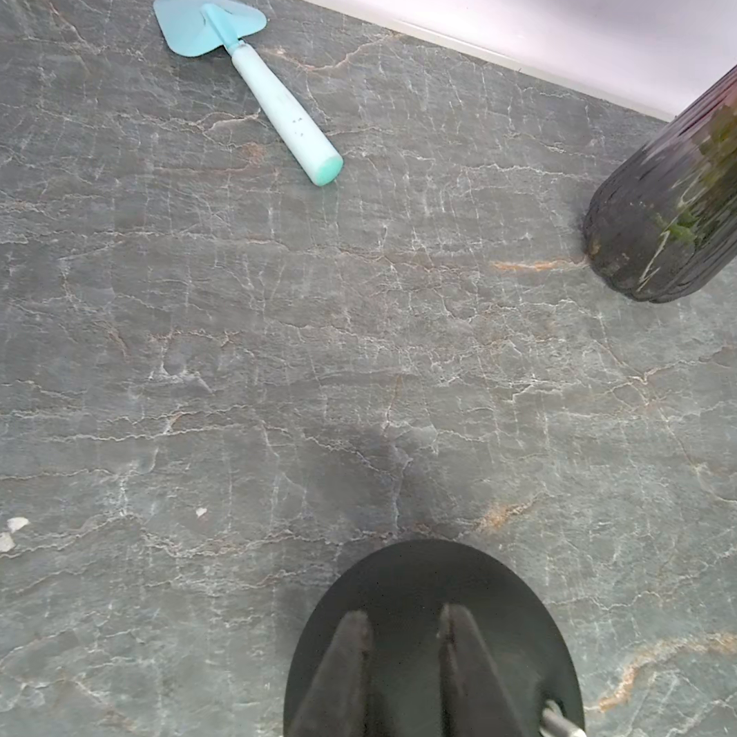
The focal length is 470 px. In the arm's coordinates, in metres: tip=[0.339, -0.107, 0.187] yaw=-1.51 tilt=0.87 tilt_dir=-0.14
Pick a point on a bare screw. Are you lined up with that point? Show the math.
Bare screw: at (563, 734)
Where the gripper would land if lowered straight down: (323, 599)
Gap right in the image ≈ 0.064 m
Gap up in the image ≈ -0.031 m
Image right, in the arm's axes = (cos(yaw), sin(yaw)) = (cos(-1.51), sin(-1.51)) = (0.061, -0.998)
Image up, in the arm's axes = (-sin(yaw), cos(yaw)) = (0.998, 0.061)
Move = gap right × image right + gap up × image up = 0.064 × (0.061, -0.998) + (-0.031) × (0.998, 0.061) = (-0.027, -0.066) m
Target = tip + move = (0.339, -0.107) + (-0.027, -0.066) = (0.312, -0.173) m
Distance to move = √((-0.027)² + (-0.066)²) = 0.071 m
Lined up (within 0.02 m)? 0.071 ≥ 0.02, so no
